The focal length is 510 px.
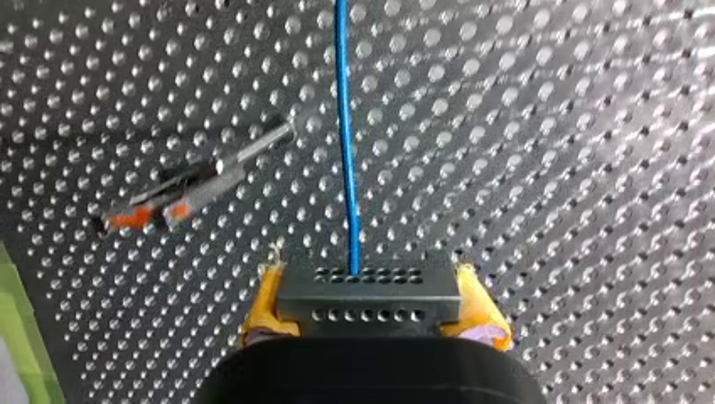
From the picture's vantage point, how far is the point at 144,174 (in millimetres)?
358

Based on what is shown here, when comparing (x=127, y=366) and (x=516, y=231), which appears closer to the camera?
(x=516, y=231)

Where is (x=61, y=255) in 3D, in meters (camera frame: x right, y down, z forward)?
(-0.233, 0.030, 0.398)

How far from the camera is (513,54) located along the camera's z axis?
28.6 centimetres

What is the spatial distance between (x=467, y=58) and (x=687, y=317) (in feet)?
0.708

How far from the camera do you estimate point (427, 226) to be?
0.333 metres

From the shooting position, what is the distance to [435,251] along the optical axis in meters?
0.339

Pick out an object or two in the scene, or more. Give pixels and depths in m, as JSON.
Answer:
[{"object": "connector", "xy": [368, 287], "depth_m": 0.115}, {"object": "orange-marked clip", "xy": [145, 212], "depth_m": 0.178}, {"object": "slim metal post", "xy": [255, 150], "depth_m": 0.272}]

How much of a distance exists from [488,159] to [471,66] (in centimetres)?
5.6

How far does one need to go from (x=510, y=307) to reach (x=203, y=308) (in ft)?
0.747

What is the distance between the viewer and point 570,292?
333 millimetres

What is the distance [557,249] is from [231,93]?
0.230 meters

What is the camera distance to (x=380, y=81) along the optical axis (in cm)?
30.4

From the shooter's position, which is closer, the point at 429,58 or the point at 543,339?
the point at 429,58

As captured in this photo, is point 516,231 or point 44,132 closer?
point 516,231

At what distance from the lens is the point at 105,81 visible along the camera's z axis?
1.108ft

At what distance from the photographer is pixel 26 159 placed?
37.3 centimetres

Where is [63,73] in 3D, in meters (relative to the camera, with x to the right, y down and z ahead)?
(-0.198, -0.096, 0.341)
